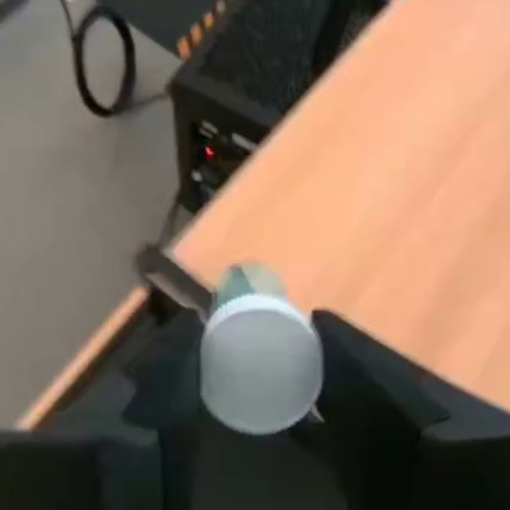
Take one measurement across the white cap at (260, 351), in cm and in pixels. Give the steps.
Physical size ≈ 2.7 cm
Edge pixels: (260, 294), (260, 434)
Apparent size = 434 - 294 = 140 px
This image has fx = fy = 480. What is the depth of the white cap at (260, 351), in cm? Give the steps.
Distance = focal length * physical size / apparent size = 480 * 2.7 / 140 = 9.3 cm
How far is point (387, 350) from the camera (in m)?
0.081
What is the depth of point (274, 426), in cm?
9.2
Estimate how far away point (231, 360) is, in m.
0.089
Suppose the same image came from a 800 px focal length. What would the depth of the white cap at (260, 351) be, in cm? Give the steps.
Distance = focal length * physical size / apparent size = 800 * 2.7 / 140 = 15.4 cm
